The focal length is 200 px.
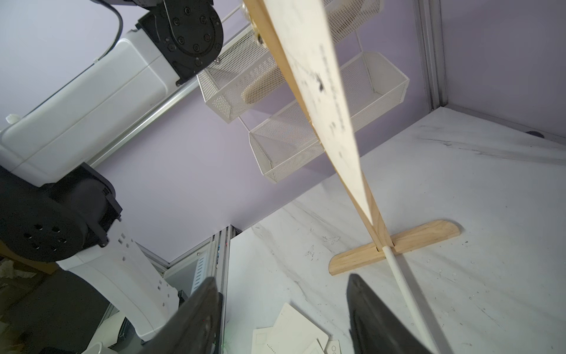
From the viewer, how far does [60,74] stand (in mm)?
409

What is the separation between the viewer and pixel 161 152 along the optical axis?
0.52m

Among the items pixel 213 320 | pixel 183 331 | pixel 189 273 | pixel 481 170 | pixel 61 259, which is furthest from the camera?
pixel 189 273

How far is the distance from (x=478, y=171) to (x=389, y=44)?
0.33 metres

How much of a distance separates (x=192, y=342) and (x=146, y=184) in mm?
595

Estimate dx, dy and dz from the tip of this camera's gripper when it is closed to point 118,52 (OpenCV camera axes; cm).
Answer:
(-14.8, -15.2, 8.5)

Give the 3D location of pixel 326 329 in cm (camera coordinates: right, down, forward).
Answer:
(7.9, 24.7, 33.5)

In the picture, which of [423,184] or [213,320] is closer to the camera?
[213,320]

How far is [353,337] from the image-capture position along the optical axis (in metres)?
0.09

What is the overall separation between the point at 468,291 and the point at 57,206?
1.662 feet

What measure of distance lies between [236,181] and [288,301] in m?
0.33

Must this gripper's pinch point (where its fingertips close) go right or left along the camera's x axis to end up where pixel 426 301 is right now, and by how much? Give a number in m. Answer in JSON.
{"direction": "right", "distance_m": 0.216}

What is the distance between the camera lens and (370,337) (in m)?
0.07

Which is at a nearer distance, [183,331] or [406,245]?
[183,331]

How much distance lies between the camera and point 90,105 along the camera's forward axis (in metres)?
0.19

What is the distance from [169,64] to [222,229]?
22.78 inches

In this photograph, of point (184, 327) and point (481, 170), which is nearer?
point (184, 327)

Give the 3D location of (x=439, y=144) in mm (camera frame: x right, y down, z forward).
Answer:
(370, -61, 457)

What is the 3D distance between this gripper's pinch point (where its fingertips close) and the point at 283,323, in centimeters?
35.3

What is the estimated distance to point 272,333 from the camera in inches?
14.69

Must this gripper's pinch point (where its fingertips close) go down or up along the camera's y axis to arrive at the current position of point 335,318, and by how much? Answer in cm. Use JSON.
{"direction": "down", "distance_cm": 18.2}

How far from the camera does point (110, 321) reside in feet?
2.12

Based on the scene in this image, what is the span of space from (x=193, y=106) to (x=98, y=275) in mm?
351

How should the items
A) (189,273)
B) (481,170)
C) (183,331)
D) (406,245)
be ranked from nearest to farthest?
1. (183,331)
2. (406,245)
3. (481,170)
4. (189,273)

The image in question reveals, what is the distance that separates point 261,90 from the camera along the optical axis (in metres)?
0.35

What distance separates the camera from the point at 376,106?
381mm

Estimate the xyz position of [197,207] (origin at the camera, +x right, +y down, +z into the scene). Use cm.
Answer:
(-25.9, 10.4, 62.6)
